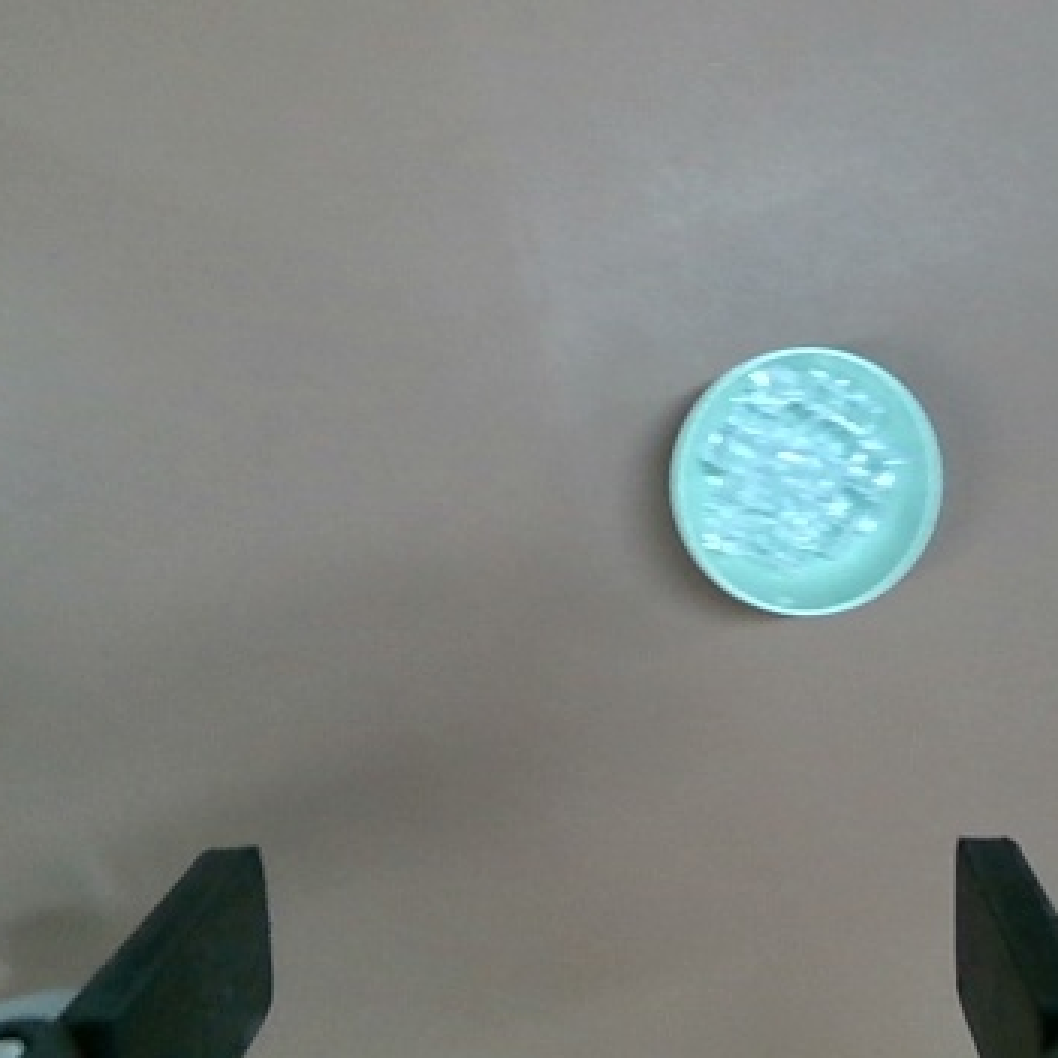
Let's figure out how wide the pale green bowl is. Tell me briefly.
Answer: 0.138 m, roughly.
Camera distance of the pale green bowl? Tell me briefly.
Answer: Roughly 0.599 m.
